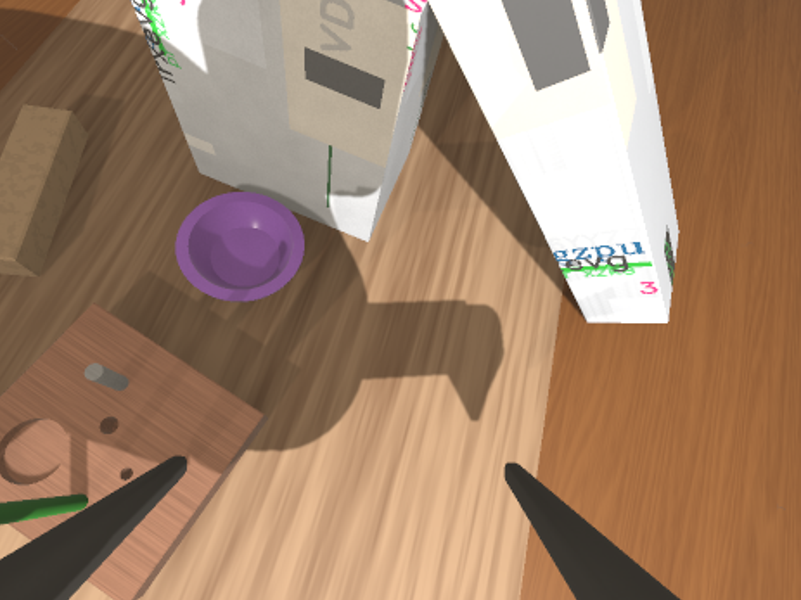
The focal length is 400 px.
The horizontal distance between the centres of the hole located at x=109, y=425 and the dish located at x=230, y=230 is 8.3 centimeters.
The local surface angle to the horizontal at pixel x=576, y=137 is 90 deg.
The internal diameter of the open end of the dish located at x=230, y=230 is 4.2 centimeters.
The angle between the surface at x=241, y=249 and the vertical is 90 deg.
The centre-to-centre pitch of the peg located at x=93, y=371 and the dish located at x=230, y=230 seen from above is 6.9 centimeters.
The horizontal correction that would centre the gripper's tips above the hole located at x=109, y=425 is 8.1 centimeters.
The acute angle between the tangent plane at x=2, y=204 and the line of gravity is 90 deg.
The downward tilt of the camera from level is 64 deg.
